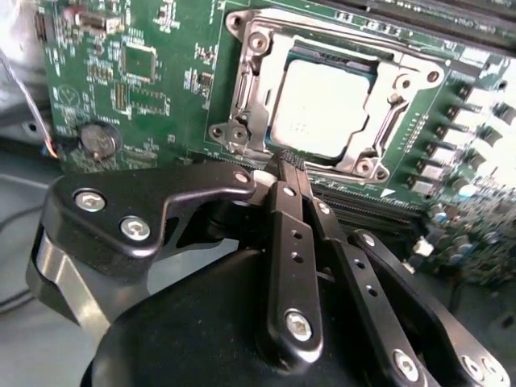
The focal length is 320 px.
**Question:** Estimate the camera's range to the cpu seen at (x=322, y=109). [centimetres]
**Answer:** about 15.4 centimetres

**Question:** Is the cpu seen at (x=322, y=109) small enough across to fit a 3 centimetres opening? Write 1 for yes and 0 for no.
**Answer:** 0

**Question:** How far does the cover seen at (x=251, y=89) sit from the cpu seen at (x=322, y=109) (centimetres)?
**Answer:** about 3.6 centimetres

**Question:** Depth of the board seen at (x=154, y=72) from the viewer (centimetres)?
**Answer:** about 16.2 centimetres

